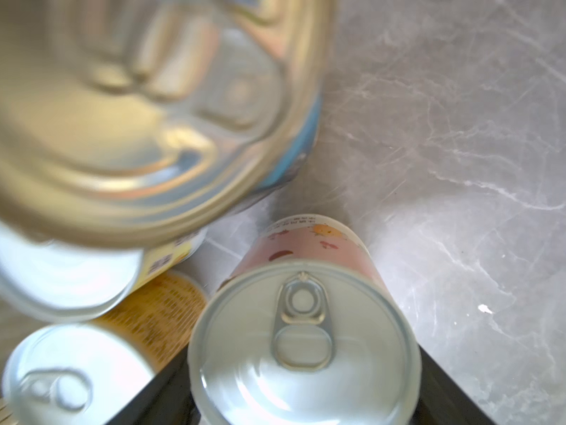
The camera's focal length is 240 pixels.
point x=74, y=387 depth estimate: 4.9 in
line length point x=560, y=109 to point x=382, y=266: 5.5 in
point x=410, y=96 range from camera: 5.6 in
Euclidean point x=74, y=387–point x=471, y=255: 9.3 in
